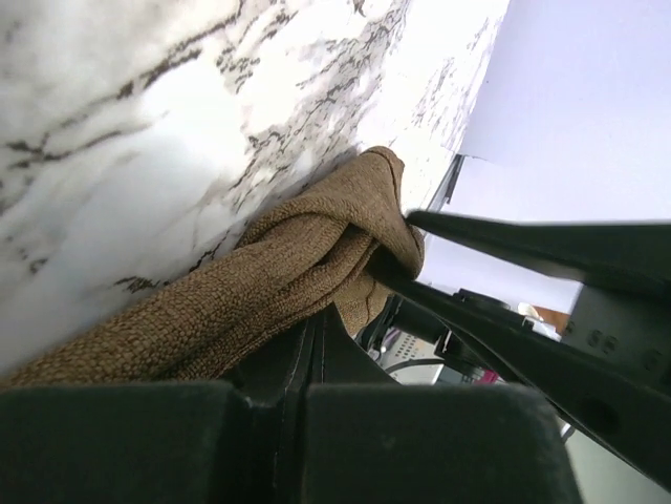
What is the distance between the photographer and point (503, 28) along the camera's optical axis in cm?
52.9

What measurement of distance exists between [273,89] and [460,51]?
0.263 m

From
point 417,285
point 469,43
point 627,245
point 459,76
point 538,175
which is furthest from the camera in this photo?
point 538,175

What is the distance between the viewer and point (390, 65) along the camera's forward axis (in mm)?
158

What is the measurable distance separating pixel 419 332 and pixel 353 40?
39.5 centimetres

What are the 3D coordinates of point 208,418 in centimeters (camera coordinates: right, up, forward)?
(-1.1, -1.4, 3.4)

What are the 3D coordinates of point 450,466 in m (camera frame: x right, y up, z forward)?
(0.008, -0.015, 0.030)

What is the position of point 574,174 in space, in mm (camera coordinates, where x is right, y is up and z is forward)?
(350, 122, 605)

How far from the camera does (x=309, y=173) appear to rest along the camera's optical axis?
0.411 ft

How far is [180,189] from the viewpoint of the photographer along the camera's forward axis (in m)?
0.073

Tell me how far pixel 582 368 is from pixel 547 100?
0.558m

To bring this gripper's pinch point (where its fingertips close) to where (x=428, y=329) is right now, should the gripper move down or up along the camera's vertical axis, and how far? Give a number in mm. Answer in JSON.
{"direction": "down", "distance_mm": 63}

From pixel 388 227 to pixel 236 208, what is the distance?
0.181ft

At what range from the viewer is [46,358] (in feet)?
0.193

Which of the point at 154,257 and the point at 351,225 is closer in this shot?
the point at 154,257

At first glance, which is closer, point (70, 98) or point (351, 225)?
point (70, 98)

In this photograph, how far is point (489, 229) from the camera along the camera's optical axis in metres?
0.134

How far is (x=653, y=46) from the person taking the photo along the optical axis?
0.479 meters

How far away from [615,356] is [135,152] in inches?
6.06

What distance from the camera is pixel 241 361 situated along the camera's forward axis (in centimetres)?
8.9

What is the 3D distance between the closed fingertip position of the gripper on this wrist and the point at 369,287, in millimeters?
24

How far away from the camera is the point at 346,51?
0.116 metres

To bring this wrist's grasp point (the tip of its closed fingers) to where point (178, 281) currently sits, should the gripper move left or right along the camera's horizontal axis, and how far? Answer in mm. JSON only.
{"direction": "left", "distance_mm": 25}

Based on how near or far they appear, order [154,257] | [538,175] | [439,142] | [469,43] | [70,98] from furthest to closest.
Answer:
[538,175] > [439,142] > [469,43] > [154,257] > [70,98]

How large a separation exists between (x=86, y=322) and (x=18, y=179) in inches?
1.04

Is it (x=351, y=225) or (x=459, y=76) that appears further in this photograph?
(x=459, y=76)

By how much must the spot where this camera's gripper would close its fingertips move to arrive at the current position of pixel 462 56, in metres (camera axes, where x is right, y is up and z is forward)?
(0.102, 0.173, 0.165)
